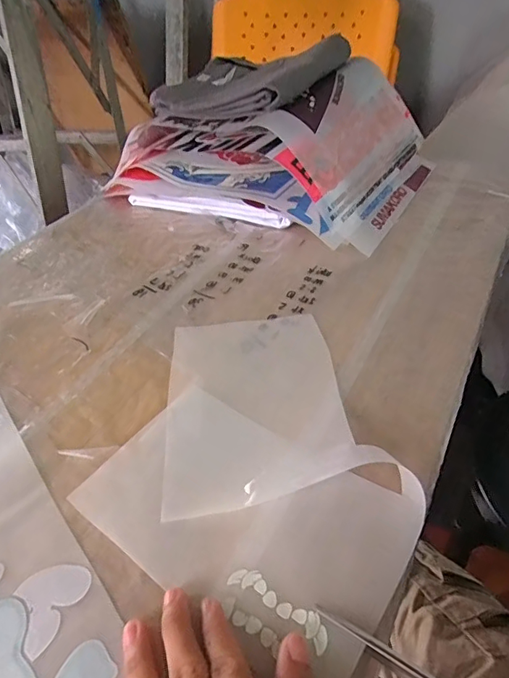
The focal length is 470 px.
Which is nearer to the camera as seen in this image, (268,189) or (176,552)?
(176,552)

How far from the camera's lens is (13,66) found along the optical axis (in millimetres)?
1066

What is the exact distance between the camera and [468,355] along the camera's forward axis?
381 millimetres

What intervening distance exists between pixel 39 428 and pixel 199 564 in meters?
0.174

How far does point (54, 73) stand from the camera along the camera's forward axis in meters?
1.454

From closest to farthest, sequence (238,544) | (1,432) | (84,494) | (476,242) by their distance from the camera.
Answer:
(238,544) → (84,494) → (1,432) → (476,242)

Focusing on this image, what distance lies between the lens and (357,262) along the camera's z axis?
1.667 ft

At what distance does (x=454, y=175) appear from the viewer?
2.102 feet

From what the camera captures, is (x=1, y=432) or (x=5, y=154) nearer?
(x=1, y=432)

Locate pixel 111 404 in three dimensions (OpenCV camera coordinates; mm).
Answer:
(-117, 53, 385)

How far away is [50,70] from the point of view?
145.2 cm

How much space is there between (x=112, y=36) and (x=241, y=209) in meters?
0.950

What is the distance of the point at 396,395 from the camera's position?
14.10 inches

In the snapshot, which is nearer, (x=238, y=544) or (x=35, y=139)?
(x=238, y=544)

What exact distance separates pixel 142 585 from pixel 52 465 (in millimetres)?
117

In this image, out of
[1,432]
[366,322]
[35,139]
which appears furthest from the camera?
[35,139]

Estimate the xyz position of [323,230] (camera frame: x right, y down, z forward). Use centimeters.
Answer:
(7.4, -11.6, 50.4)

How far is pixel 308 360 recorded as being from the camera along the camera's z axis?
401 mm

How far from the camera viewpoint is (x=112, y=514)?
30.7 cm

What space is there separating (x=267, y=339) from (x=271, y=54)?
109.1cm

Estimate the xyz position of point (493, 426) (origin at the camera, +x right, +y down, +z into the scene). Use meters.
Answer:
(0.371, 0.137, 0.735)

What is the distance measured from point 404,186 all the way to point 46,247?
46.9 cm

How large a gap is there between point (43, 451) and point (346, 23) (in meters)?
1.182
